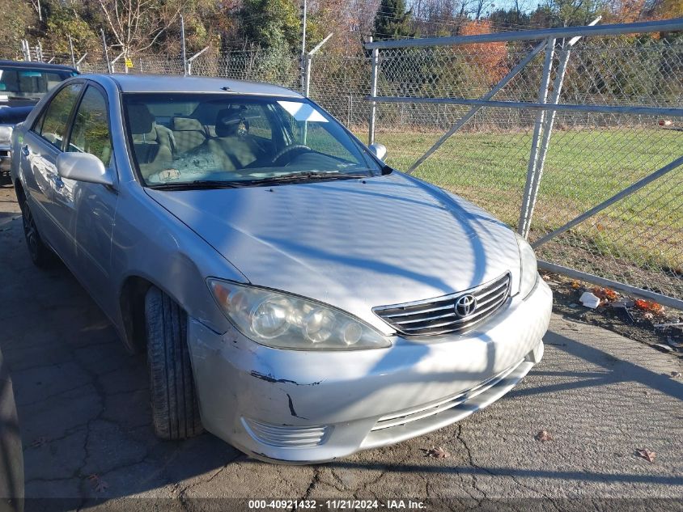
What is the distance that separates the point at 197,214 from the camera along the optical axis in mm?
2408

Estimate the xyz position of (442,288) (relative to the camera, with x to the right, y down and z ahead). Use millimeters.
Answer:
(421, 135, 2239)

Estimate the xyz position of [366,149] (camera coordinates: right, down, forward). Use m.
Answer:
(0.18, -0.77, 3.84)

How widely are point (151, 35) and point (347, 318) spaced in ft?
88.3

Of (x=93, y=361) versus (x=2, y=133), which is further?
(x=2, y=133)

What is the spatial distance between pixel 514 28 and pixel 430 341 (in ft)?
143

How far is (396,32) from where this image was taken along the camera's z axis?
1164 inches

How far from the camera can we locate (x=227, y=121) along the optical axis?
11.1 ft

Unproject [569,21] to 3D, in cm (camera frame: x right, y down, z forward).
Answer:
(1452, -1496, 3413)

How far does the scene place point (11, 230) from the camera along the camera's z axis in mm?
5759

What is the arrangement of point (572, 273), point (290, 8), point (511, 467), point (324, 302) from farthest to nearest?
point (290, 8)
point (572, 273)
point (511, 467)
point (324, 302)

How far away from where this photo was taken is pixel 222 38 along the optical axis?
84.0 ft

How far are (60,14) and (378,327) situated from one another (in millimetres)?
29181

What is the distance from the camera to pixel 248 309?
1.99 meters

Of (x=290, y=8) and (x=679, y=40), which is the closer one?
(x=679, y=40)

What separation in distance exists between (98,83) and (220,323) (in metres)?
2.25

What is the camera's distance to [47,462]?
241cm

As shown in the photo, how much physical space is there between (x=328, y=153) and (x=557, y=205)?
4.75 metres

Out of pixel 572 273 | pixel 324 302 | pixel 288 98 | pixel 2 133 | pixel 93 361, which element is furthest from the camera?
pixel 2 133

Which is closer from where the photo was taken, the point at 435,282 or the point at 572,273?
the point at 435,282

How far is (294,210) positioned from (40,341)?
6.77 ft

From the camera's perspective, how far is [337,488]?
2.34 meters

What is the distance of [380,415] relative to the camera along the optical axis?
6.73ft
